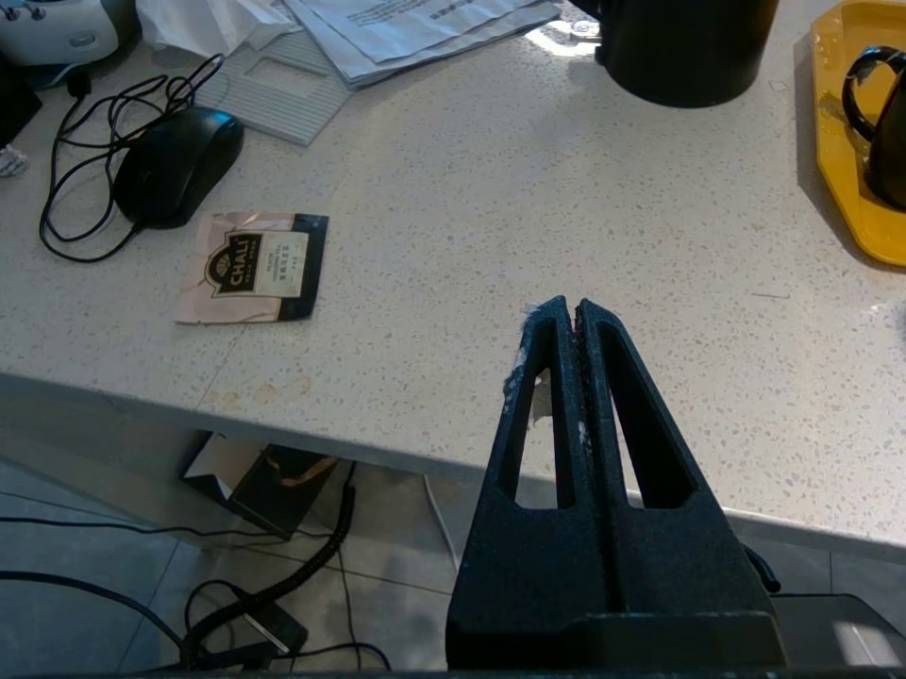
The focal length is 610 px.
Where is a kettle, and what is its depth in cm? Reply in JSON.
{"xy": [679, 50], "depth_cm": 46.7}
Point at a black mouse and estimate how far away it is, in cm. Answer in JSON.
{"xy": [180, 157], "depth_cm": 45.2}
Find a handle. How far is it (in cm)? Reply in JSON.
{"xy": [877, 55], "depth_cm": 40.4}
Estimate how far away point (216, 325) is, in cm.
40.8
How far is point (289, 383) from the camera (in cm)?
38.5
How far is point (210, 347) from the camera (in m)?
0.40
